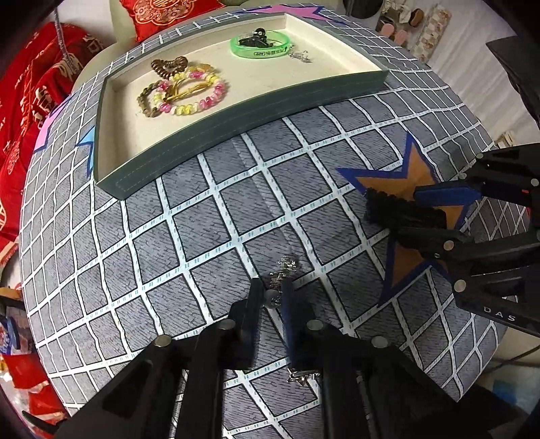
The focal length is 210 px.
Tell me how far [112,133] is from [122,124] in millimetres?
17

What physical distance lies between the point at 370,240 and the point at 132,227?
178mm

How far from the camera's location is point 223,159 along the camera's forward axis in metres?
0.149

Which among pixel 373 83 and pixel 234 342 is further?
pixel 373 83

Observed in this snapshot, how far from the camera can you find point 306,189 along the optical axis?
0.144 metres

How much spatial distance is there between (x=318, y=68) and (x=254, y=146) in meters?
0.141

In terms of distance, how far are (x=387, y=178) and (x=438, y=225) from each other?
0.186 feet

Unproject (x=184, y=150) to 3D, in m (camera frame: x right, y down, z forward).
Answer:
(-0.066, -0.060, 0.138)

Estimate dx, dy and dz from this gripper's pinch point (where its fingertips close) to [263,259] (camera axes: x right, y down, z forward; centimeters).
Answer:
(-0.6, -1.7, 0.1)

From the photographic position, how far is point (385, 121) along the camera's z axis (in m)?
0.165

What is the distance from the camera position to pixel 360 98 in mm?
173

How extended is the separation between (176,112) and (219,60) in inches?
4.06

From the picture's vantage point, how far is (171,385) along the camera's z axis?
52 mm

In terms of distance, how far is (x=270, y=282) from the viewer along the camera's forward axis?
128 mm

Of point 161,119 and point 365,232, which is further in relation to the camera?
point 161,119

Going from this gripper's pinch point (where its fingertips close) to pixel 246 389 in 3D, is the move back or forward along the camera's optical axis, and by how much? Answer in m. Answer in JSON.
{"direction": "back", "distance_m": 0.020}

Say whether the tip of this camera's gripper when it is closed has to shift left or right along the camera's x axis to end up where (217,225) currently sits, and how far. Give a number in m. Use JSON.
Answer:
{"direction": "left", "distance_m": 0.037}

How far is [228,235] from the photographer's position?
13.5 cm

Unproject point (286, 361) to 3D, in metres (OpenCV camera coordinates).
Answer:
(0.009, 0.084, 0.116)

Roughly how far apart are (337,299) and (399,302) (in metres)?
0.050

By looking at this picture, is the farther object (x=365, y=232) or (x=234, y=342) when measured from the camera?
(x=365, y=232)

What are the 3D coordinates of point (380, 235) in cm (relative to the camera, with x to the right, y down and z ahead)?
(7.8, 0.3, 13.6)

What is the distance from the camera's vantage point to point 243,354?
6.6 cm

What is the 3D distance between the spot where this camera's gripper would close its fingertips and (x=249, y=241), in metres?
0.031

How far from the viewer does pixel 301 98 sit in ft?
0.482

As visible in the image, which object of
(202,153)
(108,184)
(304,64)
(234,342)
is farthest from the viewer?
(304,64)

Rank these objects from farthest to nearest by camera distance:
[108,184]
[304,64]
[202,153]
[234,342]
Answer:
[304,64] → [202,153] → [108,184] → [234,342]
